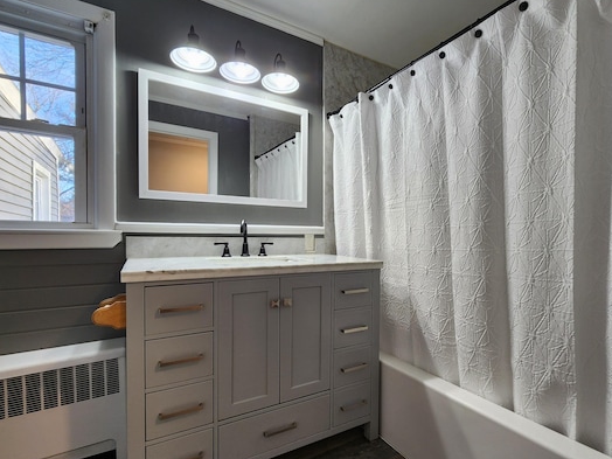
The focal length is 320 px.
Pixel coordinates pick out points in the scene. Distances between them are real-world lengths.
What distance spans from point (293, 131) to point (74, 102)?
1.16 metres

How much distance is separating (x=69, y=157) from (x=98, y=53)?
521 mm

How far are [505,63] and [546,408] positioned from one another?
4.08 ft

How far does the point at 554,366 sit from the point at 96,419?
1824 mm

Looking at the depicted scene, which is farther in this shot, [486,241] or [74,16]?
[74,16]

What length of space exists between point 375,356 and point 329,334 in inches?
12.5

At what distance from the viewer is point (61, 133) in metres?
1.58

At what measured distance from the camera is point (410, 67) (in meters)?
1.61

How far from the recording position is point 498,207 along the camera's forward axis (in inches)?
47.6

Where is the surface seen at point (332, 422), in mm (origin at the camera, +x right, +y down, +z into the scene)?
(126, 901, 1431)

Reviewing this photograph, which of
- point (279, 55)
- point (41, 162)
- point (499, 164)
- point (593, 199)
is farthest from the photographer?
point (279, 55)

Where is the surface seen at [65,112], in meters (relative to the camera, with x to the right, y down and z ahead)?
(-1.15, -0.56, 1.61)

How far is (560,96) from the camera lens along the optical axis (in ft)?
3.33

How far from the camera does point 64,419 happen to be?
4.35 feet

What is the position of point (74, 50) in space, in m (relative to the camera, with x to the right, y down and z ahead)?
(-1.12, -0.86, 1.64)

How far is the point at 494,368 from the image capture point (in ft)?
3.93

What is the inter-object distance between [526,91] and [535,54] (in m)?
0.12

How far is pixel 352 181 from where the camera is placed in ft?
6.56

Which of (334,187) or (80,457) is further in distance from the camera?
(334,187)

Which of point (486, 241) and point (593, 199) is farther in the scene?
point (486, 241)

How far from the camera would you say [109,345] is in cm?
150

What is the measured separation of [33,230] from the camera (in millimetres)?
1440

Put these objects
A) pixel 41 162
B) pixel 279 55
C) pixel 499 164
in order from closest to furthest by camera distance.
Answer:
1. pixel 499 164
2. pixel 41 162
3. pixel 279 55
